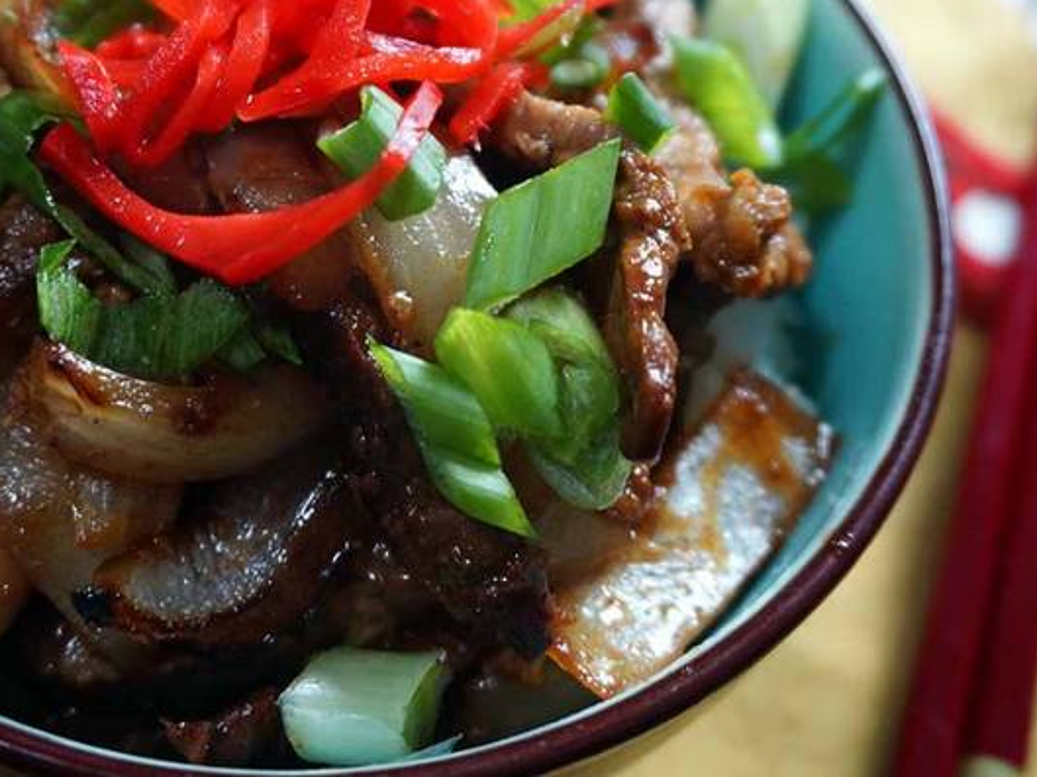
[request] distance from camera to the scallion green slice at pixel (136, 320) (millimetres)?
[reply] 203 millimetres
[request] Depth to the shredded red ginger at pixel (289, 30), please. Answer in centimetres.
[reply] 21.0 centimetres
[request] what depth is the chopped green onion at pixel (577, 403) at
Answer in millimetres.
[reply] 196 millimetres
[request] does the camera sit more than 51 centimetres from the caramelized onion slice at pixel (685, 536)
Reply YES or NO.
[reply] NO
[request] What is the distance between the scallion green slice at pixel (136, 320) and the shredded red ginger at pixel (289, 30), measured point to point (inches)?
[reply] 1.2 inches
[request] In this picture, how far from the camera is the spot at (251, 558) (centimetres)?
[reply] 20.3 centimetres
